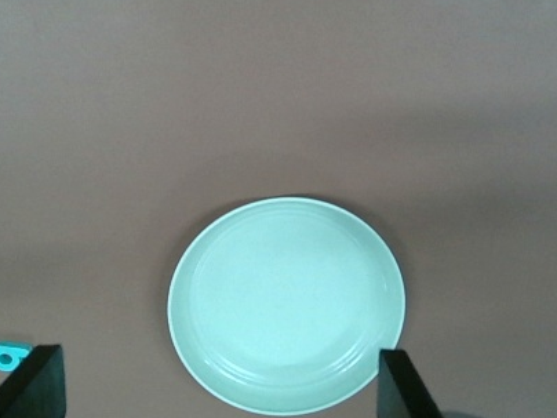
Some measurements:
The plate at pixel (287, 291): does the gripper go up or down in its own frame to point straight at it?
down
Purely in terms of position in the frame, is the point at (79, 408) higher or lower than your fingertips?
lower
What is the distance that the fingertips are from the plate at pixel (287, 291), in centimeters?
approx. 30.4 centimetres
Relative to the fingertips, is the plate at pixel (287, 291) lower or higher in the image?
higher
